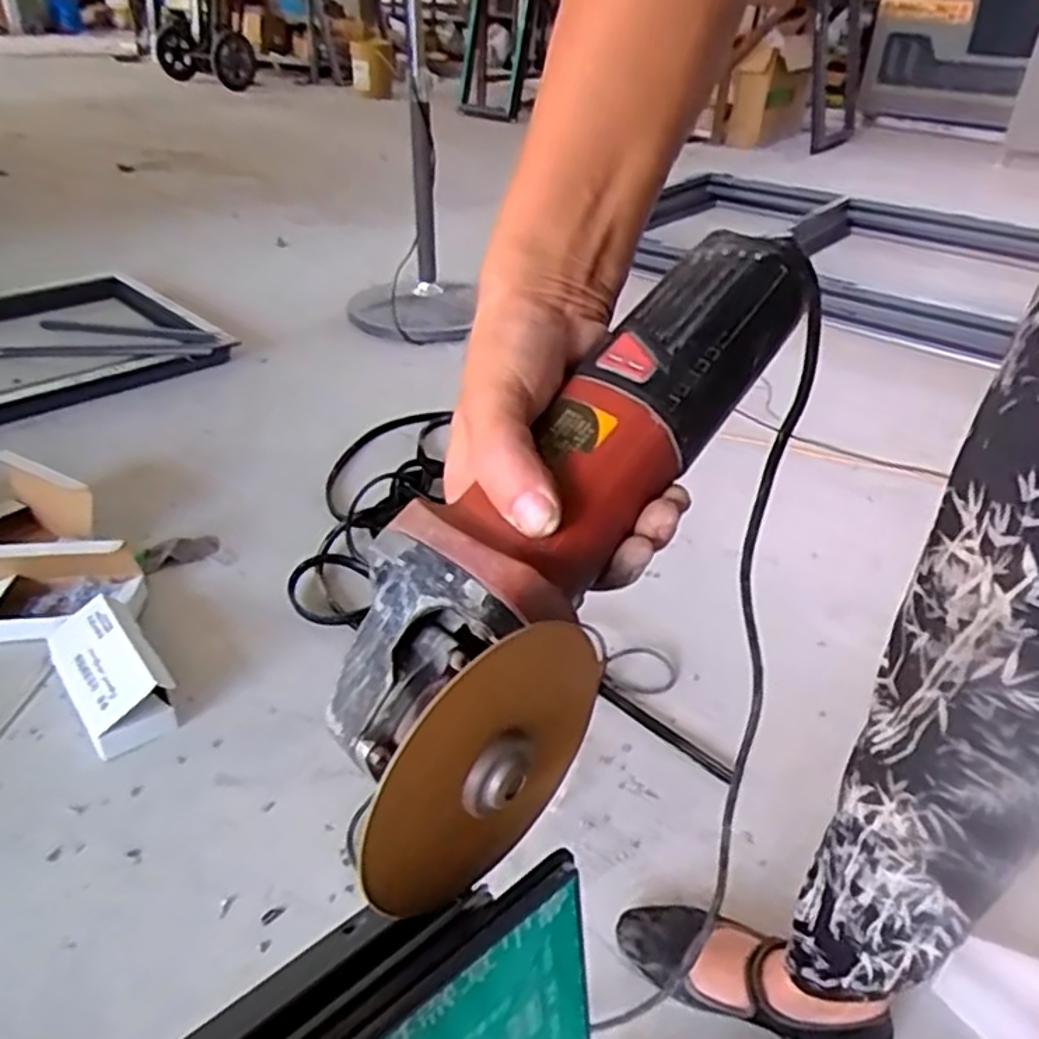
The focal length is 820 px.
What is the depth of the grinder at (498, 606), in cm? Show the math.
Opposite edges: (718, 230), (373, 908)
Physical size: about 27.9 cm
Size in pixels = sqrt((718 - 373)^2 + (908 - 230)^2) = 761 px
Depth = focal length * physical size / size in pixels = 820 * 27.9 / 761 = 30.1 cm
